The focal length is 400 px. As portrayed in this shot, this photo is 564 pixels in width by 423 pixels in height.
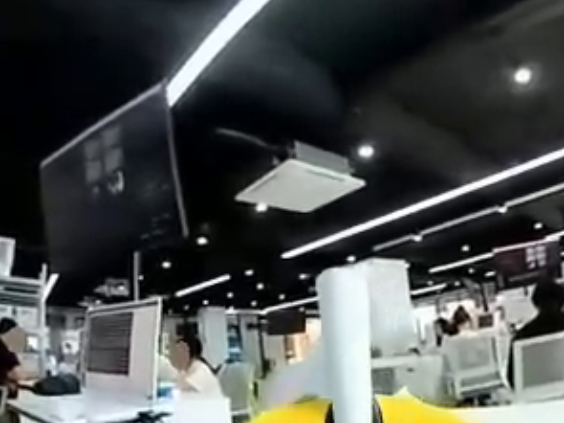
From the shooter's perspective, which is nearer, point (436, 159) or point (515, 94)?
point (515, 94)

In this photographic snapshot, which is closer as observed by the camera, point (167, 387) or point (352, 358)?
point (352, 358)

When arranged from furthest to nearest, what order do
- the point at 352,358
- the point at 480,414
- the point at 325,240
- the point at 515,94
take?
the point at 325,240 > the point at 515,94 > the point at 480,414 > the point at 352,358

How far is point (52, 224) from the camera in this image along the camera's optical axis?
1.06 metres

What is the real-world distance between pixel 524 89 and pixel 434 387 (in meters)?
2.85

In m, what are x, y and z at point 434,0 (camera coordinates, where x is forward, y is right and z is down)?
(2.224, 0.939, -1.386)

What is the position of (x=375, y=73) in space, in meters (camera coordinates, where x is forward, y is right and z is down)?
(2.897, 0.690, -1.061)

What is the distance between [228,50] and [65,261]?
6.791 ft

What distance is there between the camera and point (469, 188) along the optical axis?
4.25 m

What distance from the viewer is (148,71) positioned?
268.8 cm

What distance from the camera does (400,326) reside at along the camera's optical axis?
21.518ft

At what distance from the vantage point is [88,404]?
2.553ft

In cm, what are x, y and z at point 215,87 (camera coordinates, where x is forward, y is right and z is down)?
(299.7, -53.9, -95.3)

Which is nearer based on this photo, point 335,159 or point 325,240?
point 335,159

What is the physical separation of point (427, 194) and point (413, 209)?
25.6 cm

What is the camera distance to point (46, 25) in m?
2.17

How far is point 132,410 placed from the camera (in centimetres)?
72.5

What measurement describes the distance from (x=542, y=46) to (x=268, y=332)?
468.6 centimetres

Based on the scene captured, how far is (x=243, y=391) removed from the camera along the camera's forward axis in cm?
282.1

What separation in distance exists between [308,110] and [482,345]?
2.65m

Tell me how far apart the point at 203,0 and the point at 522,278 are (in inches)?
119.92

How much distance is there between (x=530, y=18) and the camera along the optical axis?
7.275 ft

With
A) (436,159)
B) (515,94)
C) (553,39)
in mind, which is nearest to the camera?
(553,39)
